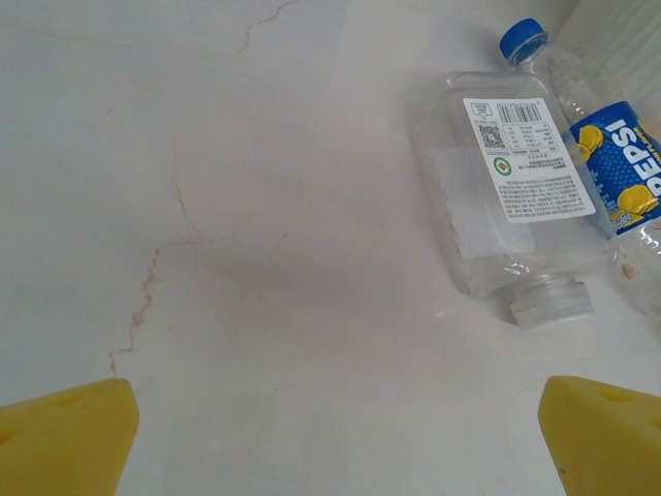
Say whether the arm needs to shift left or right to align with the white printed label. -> Hmm, right.
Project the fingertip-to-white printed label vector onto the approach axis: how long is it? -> About 0.166m, forward only.
